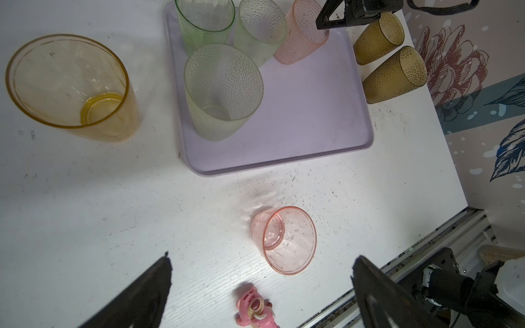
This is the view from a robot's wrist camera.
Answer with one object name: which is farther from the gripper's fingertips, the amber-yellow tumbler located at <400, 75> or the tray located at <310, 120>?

The amber-yellow tumbler

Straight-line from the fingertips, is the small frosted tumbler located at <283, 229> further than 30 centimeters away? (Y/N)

N

